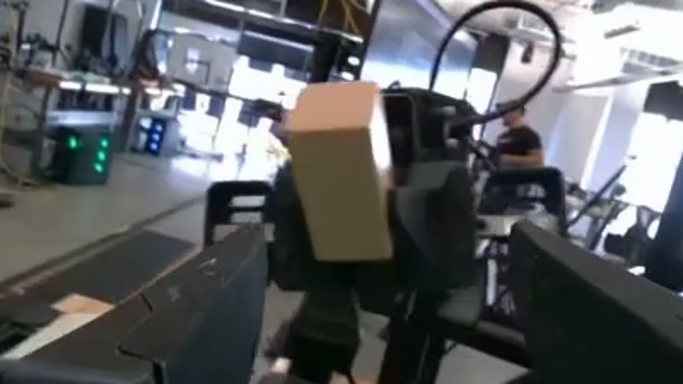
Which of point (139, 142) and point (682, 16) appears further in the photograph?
point (139, 142)

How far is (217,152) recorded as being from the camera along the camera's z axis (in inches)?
203.52

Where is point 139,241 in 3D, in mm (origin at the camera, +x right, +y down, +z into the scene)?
(-1292, 313, 3537)

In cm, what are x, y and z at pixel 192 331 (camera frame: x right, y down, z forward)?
(-1.8, 1.7, 6.8)

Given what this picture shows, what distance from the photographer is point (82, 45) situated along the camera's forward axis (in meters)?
4.701

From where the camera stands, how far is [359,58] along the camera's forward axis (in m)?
1.030

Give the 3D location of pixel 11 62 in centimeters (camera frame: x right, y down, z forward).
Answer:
(-222.8, -87.5, 364.4)

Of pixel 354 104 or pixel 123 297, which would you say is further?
pixel 123 297

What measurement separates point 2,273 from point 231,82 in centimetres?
280.6

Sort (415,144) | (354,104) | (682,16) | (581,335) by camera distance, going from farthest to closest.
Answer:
1. (682,16)
2. (415,144)
3. (354,104)
4. (581,335)

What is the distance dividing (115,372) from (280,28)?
5.193 metres

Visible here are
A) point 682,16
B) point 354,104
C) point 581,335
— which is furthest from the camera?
point 682,16

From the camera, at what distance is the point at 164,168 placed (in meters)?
5.347

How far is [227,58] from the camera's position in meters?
4.970

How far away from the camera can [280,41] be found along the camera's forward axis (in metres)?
4.998

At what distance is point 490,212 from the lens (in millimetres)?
289

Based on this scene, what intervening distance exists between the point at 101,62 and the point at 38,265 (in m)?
2.499

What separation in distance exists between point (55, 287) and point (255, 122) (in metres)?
2.727

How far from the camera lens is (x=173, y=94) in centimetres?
506.2

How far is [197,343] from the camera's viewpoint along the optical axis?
71mm

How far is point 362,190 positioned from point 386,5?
2.984 ft

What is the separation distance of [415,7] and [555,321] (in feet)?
3.743

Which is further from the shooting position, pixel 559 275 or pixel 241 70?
pixel 241 70
